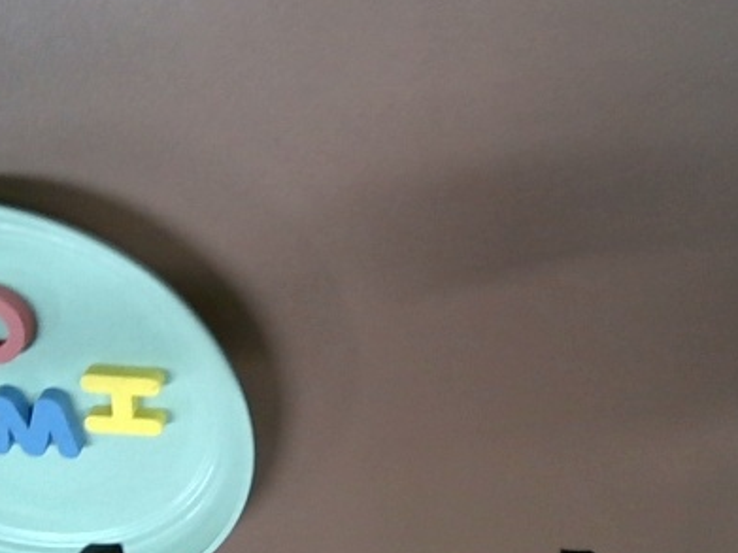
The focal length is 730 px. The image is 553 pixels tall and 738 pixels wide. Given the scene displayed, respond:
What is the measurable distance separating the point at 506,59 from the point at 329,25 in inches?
2.36

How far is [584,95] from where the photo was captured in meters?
0.252

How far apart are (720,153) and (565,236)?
0.061 meters

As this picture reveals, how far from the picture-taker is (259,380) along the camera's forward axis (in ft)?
1.005

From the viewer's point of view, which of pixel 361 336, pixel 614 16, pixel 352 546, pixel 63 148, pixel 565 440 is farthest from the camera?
pixel 352 546

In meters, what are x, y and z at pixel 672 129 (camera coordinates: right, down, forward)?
(0.107, -0.052, 0.257)

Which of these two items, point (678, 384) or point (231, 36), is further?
point (678, 384)

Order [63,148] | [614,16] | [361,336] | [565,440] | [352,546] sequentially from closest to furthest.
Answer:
[614,16] → [63,148] → [361,336] → [565,440] → [352,546]

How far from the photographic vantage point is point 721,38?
0.243m

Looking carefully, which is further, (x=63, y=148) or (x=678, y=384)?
(x=678, y=384)

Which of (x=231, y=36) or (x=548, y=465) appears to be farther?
(x=548, y=465)

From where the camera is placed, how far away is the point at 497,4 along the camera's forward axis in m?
0.240

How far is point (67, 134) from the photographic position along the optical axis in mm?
262

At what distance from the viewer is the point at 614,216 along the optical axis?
0.272 m

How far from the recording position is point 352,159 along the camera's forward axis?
264 millimetres

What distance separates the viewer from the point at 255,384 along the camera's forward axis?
12.10 inches

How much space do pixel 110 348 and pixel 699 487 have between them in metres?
0.268

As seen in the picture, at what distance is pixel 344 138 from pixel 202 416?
13.0 cm

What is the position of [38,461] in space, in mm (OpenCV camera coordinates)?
(-146, 82, 322)

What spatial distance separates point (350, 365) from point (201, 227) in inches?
3.22

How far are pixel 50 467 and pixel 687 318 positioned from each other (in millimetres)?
280

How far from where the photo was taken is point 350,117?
0.257 meters

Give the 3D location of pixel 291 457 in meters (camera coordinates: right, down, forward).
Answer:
(-0.035, 0.081, 0.325)
